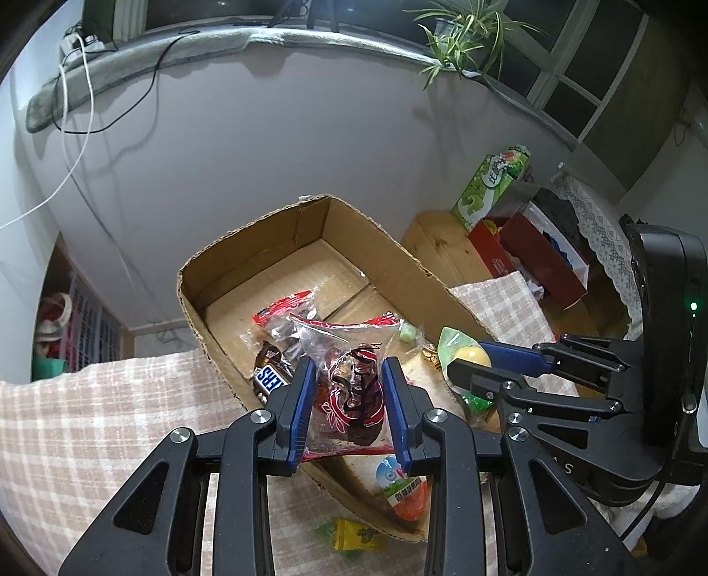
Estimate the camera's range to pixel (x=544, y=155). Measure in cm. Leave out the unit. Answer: 68.9
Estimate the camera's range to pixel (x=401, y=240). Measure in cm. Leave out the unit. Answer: 88.3
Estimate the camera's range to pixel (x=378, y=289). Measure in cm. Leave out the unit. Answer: 27.4
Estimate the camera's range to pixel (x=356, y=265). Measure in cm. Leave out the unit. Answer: 27.8
